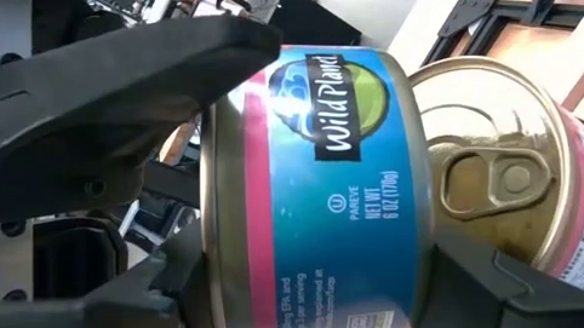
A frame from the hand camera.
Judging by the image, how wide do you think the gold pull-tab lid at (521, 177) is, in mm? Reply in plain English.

The real-world width of the gold pull-tab lid at (521, 177) is close to 17 mm.

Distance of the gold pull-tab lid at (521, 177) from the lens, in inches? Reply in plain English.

In this image, the depth of the gold pull-tab lid at (521, 177) is roughly 3.8 in.

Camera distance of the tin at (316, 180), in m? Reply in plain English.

From the viewpoint of this photo, the tin at (316, 180) is 0.075 m away.

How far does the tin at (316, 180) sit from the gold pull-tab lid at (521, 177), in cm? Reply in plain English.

Taking depth into account, the gold pull-tab lid at (521, 177) and the tin at (316, 180) are 5.6 cm apart.

